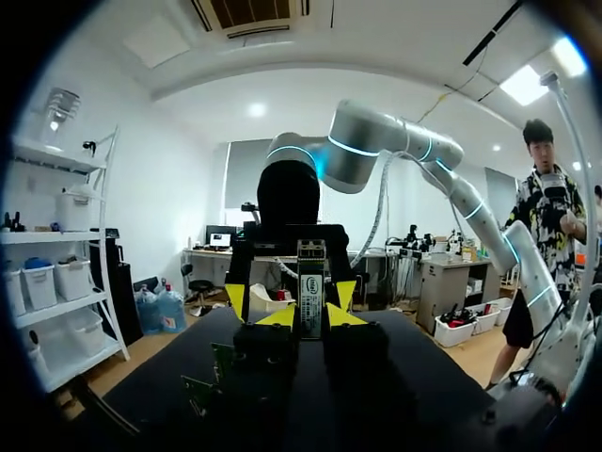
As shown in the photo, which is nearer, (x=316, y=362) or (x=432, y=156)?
(x=316, y=362)

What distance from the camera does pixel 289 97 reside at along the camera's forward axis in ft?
6.28

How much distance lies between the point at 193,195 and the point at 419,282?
11.141 ft

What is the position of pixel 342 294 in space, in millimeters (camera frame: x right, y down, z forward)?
(30, 60, 177)

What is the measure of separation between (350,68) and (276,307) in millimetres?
2234

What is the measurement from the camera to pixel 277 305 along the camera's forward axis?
5.037ft

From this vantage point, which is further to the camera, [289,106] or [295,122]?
[295,122]

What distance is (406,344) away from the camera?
0.41m

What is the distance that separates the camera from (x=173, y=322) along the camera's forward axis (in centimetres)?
141.3

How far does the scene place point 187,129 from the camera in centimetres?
226.1

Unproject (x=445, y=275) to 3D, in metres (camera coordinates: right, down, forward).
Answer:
(1.259, 0.420, 1.502)

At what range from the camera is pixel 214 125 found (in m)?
2.42

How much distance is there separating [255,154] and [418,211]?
2876mm

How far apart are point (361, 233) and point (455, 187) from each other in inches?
98.57

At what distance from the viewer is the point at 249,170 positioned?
3.12 meters

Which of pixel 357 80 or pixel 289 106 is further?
pixel 289 106

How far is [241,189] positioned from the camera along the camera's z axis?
311.9 cm
